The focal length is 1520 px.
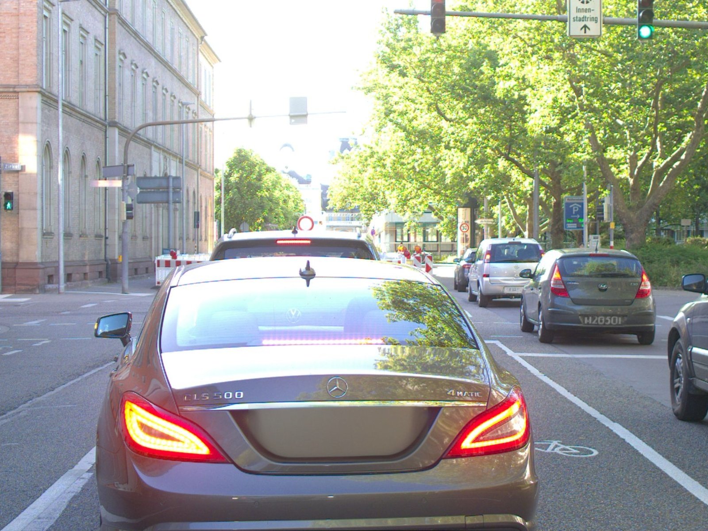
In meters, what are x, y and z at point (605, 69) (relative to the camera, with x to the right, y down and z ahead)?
(9.01, -6.97, 54.16)

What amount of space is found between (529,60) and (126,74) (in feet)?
49.2

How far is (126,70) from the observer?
186 ft

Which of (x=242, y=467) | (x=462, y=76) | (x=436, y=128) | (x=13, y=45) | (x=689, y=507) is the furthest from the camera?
(x=436, y=128)

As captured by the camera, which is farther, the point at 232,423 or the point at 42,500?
the point at 42,500

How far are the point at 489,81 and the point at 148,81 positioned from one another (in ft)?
47.6

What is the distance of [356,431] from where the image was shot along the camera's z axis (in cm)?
575

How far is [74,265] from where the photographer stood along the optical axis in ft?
156

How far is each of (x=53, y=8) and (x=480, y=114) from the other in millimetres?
27969

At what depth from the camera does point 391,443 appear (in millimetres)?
5768

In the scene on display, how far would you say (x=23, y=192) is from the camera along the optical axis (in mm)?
44085

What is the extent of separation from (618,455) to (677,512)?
239 cm

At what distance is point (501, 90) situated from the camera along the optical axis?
64.9 m

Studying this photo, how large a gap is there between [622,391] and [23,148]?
31480mm

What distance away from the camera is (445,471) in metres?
5.74

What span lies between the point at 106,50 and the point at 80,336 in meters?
30.5

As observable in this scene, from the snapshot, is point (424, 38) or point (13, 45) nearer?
point (13, 45)

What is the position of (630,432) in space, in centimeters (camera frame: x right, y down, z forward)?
(226, 135, 1237)

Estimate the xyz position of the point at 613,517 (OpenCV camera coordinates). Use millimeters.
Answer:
(1460, 1409, 8540)

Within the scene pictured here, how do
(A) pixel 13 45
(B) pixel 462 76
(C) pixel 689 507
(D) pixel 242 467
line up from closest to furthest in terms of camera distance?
1. (D) pixel 242 467
2. (C) pixel 689 507
3. (A) pixel 13 45
4. (B) pixel 462 76

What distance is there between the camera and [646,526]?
325 inches

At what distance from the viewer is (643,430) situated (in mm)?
12429

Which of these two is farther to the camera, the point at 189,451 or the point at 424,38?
the point at 424,38
